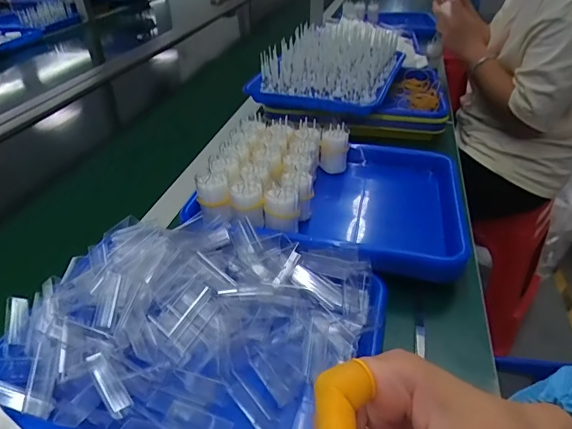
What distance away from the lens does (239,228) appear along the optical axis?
47.1 centimetres

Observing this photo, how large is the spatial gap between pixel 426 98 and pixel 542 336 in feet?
3.39

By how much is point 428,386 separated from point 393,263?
258 millimetres

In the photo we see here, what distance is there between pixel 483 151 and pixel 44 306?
104.0cm

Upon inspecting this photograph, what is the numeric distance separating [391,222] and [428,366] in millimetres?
381

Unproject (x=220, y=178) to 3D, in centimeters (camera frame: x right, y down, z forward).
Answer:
(-7.9, -4.4, 51.1)

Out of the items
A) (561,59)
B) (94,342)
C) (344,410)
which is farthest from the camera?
(561,59)

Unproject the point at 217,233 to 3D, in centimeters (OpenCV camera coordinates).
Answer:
(-7.5, 2.0, 46.5)

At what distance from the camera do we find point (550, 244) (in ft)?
5.05

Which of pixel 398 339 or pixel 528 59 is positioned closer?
pixel 398 339

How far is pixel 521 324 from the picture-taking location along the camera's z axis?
1.39 m

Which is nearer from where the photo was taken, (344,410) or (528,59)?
(344,410)

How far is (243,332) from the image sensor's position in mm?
400

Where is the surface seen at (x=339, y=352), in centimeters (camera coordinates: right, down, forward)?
(5.0, 12.9, 39.7)

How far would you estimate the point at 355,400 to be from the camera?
0.642 feet

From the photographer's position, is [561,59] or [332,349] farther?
[561,59]

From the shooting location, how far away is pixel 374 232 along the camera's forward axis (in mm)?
554

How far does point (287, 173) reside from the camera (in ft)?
1.70

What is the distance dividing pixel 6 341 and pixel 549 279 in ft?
5.16

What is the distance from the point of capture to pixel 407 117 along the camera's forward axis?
77.3 cm

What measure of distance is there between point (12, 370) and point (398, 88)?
0.84 m

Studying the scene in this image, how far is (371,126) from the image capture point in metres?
0.79

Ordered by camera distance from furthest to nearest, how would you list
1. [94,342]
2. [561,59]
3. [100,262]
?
[561,59]
[100,262]
[94,342]
